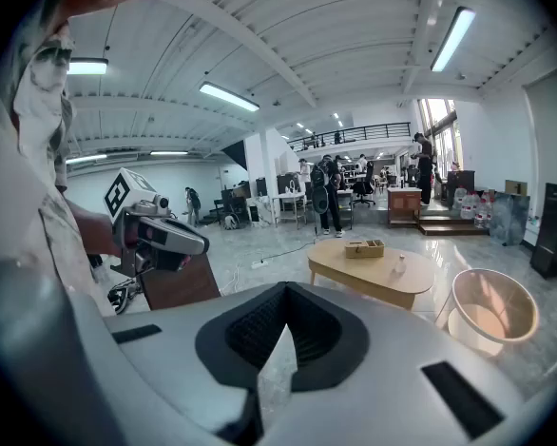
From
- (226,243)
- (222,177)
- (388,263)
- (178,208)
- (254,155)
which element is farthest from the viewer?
(222,177)

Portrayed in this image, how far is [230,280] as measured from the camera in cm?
178.0

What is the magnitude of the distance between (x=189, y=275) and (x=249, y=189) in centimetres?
409.0

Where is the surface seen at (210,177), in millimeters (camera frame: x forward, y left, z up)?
(6060, 3121, 2051)

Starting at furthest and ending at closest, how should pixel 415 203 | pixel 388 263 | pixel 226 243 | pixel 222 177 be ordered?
1. pixel 222 177
2. pixel 226 243
3. pixel 415 203
4. pixel 388 263

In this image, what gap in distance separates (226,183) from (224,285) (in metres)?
6.09

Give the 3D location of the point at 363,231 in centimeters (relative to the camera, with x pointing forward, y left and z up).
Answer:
(260.6, -170.5, -18.7)

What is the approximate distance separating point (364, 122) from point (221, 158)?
824.3 centimetres

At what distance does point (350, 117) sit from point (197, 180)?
29.598 ft

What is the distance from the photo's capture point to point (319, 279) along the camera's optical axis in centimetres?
155.3

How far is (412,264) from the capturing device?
0.77 meters

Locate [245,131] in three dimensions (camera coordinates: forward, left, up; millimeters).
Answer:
(3838, 1025, 2751)

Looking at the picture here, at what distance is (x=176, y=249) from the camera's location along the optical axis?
7.71 inches

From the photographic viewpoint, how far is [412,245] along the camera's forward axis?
5.582 feet

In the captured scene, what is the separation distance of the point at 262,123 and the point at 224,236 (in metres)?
3.24

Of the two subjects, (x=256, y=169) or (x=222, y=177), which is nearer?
(x=256, y=169)

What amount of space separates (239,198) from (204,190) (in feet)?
7.88

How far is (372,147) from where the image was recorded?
262.30 inches

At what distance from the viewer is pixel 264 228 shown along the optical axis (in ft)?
12.32

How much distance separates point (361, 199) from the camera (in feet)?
11.14

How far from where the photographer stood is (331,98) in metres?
2.41

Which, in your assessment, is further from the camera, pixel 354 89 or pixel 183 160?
pixel 183 160

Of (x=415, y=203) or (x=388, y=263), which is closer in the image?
(x=388, y=263)
